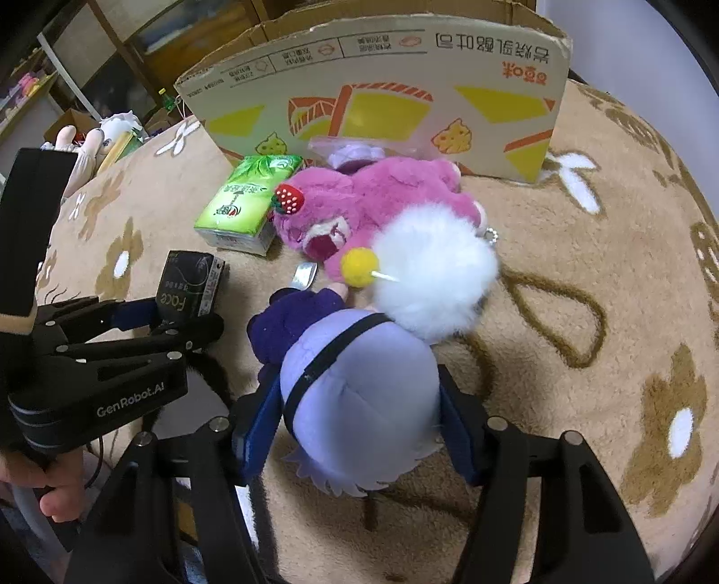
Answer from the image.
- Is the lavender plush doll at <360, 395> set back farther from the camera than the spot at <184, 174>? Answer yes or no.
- No.
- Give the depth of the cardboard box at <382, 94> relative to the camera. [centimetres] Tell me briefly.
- 12.0 centimetres or so.
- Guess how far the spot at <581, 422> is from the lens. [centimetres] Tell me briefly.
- I'd estimate 9.8 centimetres.
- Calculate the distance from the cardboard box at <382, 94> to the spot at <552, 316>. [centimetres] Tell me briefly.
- Roughly 15.0 centimetres.
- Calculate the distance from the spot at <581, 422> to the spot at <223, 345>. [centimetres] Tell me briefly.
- I get 21.1 centimetres.
